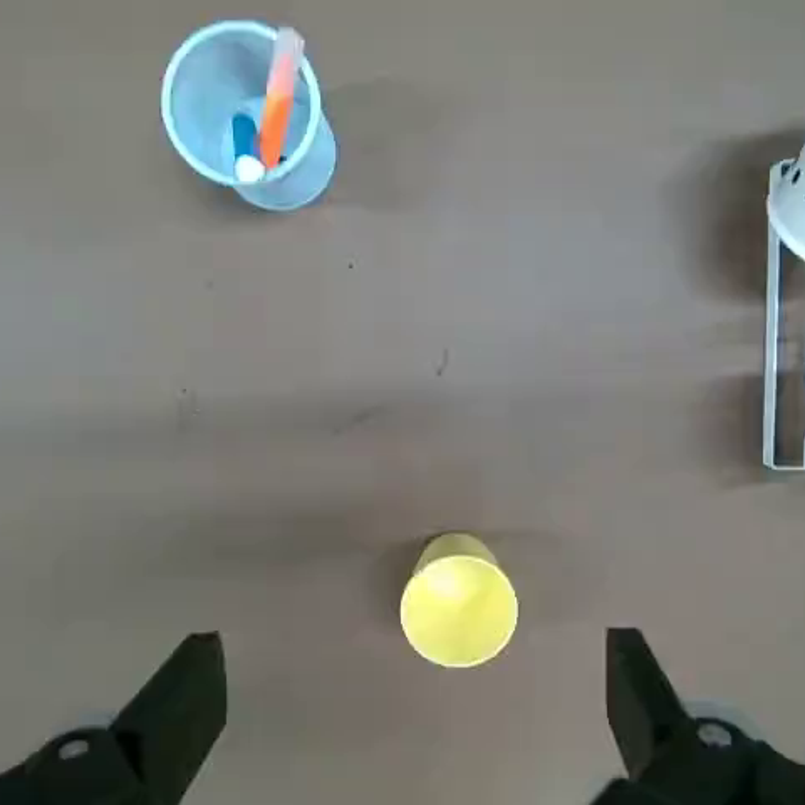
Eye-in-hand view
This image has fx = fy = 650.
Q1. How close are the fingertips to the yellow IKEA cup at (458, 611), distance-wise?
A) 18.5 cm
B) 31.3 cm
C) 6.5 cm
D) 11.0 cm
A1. B)

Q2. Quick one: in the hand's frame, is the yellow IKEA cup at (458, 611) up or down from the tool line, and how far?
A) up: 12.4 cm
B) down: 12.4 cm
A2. B)

